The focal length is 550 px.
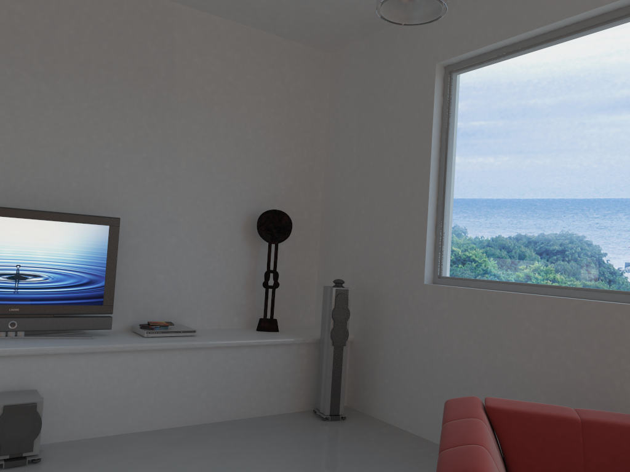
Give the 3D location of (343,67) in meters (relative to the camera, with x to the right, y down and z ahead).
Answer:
(0.29, -1.70, 5.52)

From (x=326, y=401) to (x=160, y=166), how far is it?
244 cm

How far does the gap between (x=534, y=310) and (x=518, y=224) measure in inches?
25.2

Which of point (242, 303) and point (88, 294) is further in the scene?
point (242, 303)

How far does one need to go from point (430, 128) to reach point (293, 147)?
152 cm

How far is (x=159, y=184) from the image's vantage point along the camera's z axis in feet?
15.4

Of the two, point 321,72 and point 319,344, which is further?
point 321,72

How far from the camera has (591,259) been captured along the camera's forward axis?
3.41 metres

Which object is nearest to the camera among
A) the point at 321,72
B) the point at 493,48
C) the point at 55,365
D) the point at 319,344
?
the point at 55,365

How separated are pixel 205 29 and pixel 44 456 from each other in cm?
365

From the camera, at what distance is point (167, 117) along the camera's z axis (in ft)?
15.5

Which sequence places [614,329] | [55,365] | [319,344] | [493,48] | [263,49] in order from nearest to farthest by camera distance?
[614,329] → [55,365] → [493,48] → [319,344] → [263,49]

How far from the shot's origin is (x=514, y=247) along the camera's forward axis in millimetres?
3874

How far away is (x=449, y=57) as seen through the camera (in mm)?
4344

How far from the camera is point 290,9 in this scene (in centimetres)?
475

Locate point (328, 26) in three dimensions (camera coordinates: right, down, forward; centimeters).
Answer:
(12, -194, 506)

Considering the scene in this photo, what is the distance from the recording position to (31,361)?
3587 millimetres

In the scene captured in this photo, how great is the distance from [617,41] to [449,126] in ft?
4.45

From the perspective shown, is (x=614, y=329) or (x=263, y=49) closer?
(x=614, y=329)

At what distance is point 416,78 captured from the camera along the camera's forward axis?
15.2 ft

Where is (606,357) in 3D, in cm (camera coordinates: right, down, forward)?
(169, 70, 316)

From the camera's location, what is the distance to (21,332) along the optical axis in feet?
12.8

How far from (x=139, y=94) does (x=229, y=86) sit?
0.85m
